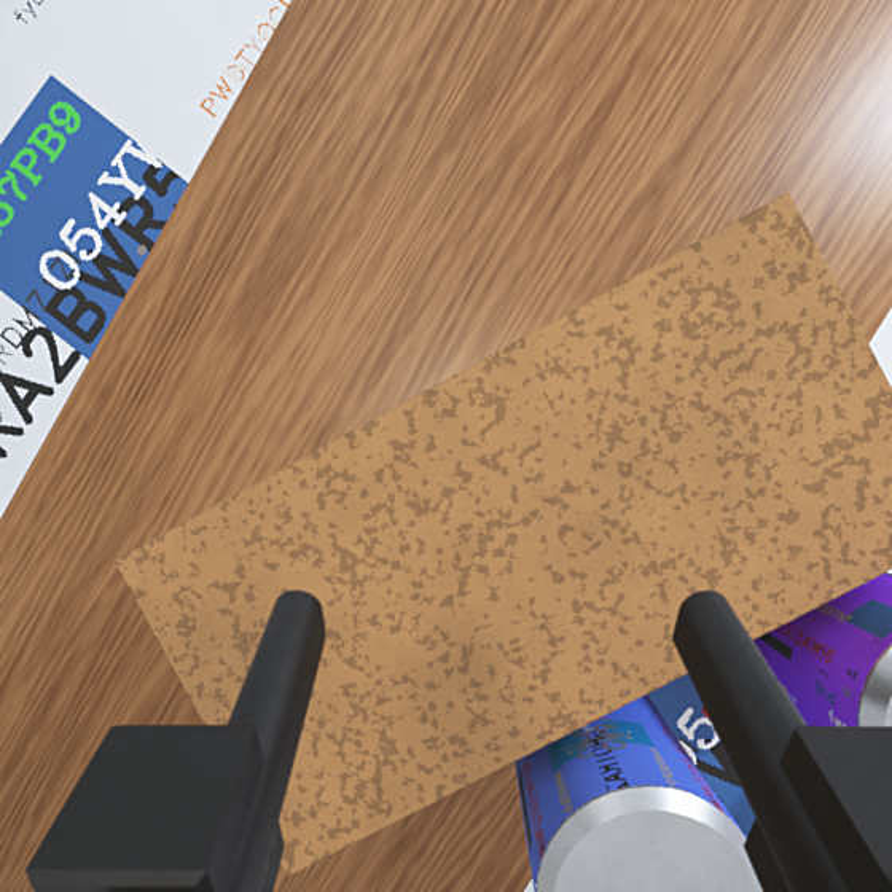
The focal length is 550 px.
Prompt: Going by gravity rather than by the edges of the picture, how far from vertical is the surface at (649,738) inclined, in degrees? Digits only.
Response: 0

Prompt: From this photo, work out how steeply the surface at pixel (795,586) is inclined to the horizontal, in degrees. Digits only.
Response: 0

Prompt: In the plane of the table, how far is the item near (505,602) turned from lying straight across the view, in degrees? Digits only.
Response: 28

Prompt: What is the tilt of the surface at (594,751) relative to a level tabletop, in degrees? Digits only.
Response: 90

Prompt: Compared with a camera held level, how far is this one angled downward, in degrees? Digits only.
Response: 87

